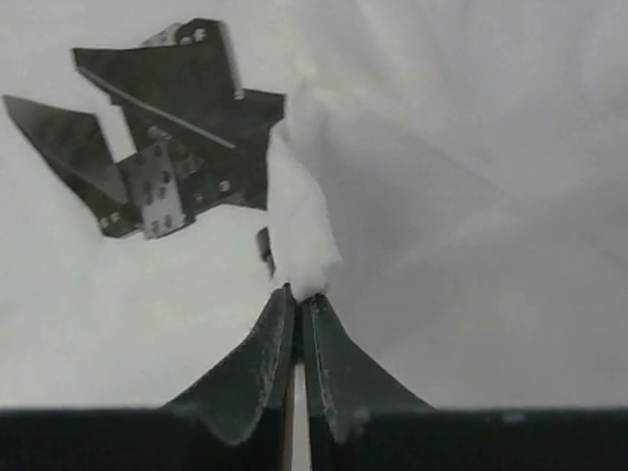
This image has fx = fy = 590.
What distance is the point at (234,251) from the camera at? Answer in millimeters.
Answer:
Estimated at 194mm.
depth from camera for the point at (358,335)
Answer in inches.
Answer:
It's roughly 7.7in from the lens.
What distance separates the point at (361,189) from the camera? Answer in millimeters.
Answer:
178mm, roughly.
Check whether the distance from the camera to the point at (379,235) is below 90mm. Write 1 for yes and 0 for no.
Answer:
0
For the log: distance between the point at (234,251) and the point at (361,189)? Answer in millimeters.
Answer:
Straight line: 48mm.
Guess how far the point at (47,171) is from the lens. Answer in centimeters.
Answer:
Depth: 19.5cm.
